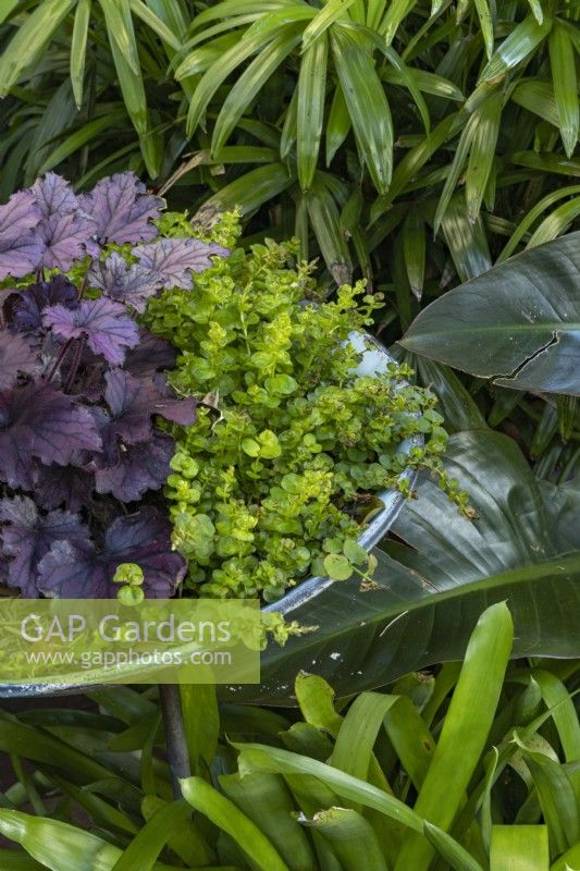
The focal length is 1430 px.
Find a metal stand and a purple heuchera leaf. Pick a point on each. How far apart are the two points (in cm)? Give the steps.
Metal stand: pixel (174, 735), depth: about 146.5 cm
Purple heuchera leaf: pixel (116, 550), depth: about 122.1 cm
Gap in the image plane: about 21.1 cm
Depth gap = 146.5 - 122.1 = 24.4 cm
Straight-line distance = sqrt(gap in the image plane^2 + depth gap^2) = sqrt(21.1^2 + 24.4^2) = 32.3 cm
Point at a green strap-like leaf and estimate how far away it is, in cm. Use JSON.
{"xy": [366, 107], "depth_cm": 171.4}
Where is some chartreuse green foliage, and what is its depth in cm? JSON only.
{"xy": [283, 425], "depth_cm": 133.5}
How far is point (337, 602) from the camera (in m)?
1.61
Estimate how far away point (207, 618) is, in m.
1.24
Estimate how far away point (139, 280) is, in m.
1.26
